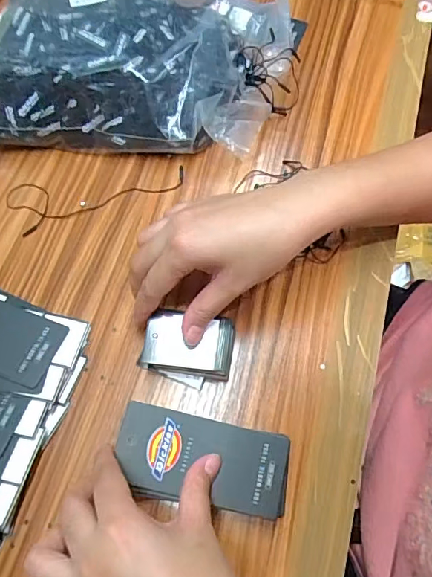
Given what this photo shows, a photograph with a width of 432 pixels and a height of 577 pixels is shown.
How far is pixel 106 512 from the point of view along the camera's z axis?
0.796ft

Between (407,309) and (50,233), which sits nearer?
(50,233)

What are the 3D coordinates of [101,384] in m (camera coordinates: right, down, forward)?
(-0.081, 0.067, 0.340)

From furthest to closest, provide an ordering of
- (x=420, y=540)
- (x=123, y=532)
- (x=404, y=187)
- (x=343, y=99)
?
1. (x=343, y=99)
2. (x=404, y=187)
3. (x=420, y=540)
4. (x=123, y=532)

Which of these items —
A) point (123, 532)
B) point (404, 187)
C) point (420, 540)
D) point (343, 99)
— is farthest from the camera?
point (343, 99)

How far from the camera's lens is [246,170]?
41.1 centimetres

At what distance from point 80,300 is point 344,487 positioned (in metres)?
0.23

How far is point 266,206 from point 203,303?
76mm

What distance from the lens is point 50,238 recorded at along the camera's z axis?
38.7cm

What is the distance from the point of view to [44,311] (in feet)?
1.17

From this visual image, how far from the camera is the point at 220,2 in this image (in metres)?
0.44

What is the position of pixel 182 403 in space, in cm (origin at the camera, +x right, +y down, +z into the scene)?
(-2.3, 8.0, 33.5)

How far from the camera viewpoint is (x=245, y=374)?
1.121 feet

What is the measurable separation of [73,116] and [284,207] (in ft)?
0.68

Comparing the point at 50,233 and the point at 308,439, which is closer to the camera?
the point at 308,439

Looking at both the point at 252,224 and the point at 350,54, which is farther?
the point at 350,54

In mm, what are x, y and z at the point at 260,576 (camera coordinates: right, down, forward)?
(28, 176, 293)

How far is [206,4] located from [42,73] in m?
0.17

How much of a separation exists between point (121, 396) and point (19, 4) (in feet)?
1.09

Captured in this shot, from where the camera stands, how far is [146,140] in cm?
38.9

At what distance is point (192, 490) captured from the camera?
0.28 metres

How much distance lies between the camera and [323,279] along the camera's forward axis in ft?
1.20

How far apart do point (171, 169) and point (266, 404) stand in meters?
0.21
